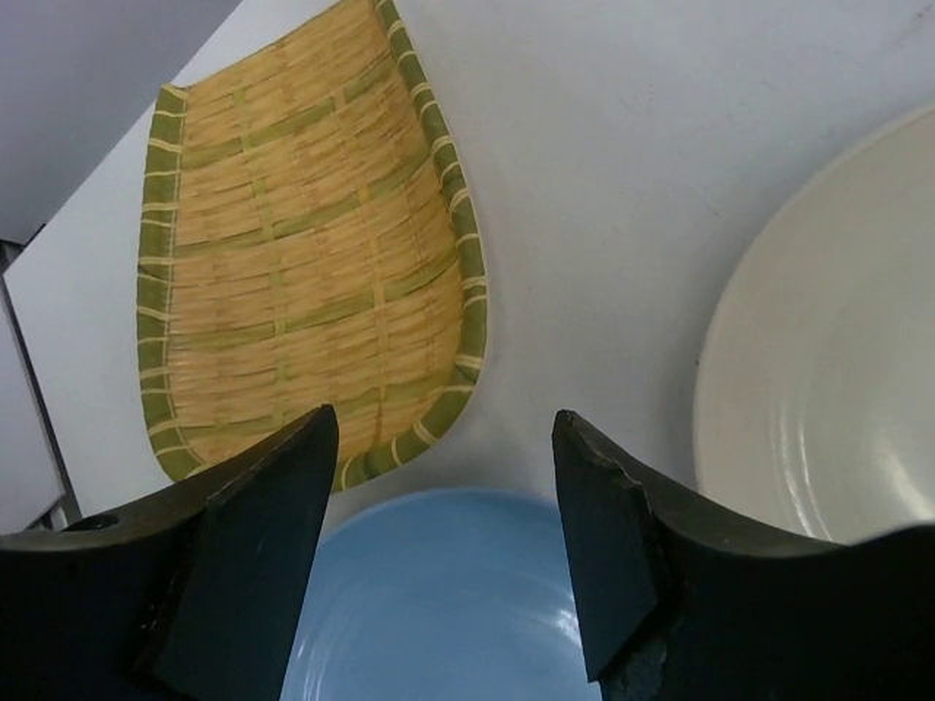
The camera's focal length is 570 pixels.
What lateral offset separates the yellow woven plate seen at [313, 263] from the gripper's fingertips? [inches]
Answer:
2.5 in to the left.
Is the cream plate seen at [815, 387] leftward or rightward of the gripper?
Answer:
My answer: right.
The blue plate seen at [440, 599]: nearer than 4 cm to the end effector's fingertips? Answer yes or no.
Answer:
No
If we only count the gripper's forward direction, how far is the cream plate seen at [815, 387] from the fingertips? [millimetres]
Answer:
21 mm.
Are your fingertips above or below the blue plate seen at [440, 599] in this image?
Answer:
In the image, the fingertips are above the blue plate seen at [440, 599].
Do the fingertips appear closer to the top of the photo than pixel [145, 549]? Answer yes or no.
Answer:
Yes.
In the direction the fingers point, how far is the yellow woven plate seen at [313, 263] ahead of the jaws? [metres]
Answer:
About 0.111 m, forward only.
